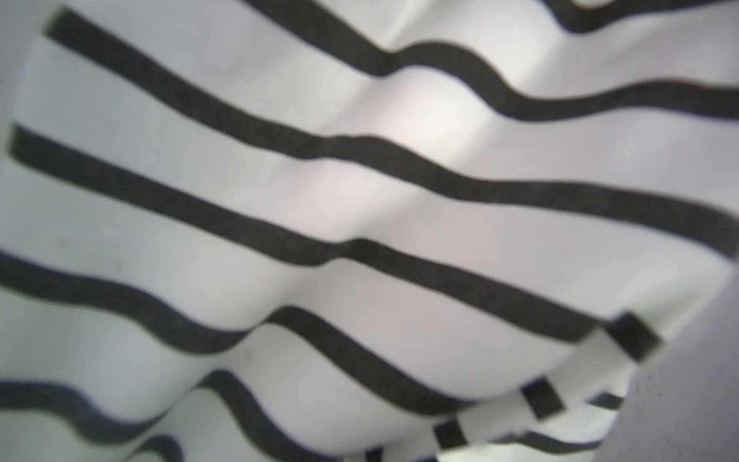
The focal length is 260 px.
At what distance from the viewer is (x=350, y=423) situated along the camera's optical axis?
0.050 meters

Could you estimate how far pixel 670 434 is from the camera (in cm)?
10.9

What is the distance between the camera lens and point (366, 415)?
0.050 m

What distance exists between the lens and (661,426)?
0.108 m

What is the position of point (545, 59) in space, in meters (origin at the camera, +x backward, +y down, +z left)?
(-0.049, -0.030, -0.035)

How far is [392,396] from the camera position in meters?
0.048

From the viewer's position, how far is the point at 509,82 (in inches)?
1.98

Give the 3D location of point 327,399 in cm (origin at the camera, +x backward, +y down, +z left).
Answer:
(-5.1, 3.1, 0.7)

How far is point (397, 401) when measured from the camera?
48mm

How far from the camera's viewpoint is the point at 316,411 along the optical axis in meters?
0.051

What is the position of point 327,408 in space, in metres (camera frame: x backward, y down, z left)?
(-0.050, 0.033, 0.007)

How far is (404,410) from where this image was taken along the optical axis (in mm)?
48
